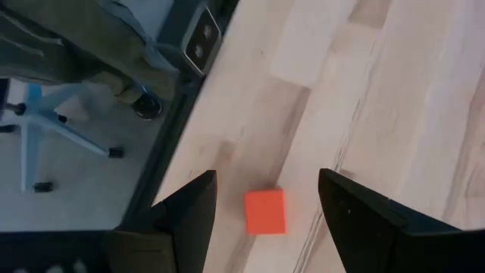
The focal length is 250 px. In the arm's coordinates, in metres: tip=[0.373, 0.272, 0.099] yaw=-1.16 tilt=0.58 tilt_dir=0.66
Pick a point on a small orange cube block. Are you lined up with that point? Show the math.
Small orange cube block: at (263, 201)
Where the gripper would land: (279, 182)
Error right in the picture: about -0.010 m
Error up in the picture: about -0.014 m
Picture right, in the arm's axes = (cos(yaw), sin(yaw)) = (cos(-1.16), sin(-1.16)) = (0.399, -0.917)
Picture up, in the arm's axes = (-sin(yaw), cos(yaw)) = (0.917, 0.399)
Move = error right * picture right + error up * picture up = -0.010 * (0.399, -0.917) + (-0.014) * (0.917, 0.399) = (-0.017, 0.004) m
Goal = tip + move = (0.373, 0.272) + (-0.017, 0.004) = (0.356, 0.276) m
Length of the move = sqrt((-0.017)^2 + 0.004^2) = 0.017 m
Lined up (within 0.02 m)? 0.017 < 0.02, so yes
